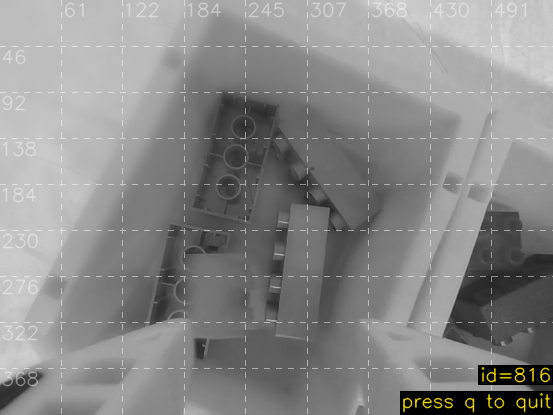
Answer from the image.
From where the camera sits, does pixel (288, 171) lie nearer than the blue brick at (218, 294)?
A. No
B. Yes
A
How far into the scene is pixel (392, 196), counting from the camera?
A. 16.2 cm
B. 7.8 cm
A
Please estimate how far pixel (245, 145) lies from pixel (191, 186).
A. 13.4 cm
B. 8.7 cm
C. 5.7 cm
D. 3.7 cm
D
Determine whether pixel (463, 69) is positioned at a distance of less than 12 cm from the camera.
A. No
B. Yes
A
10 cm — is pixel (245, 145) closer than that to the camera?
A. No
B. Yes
A
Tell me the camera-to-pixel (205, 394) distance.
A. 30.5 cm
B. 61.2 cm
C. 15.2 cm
C
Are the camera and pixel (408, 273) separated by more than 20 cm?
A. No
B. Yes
A
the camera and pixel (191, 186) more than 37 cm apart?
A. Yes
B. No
B
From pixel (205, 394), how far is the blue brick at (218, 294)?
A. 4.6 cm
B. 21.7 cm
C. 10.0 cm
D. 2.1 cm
A
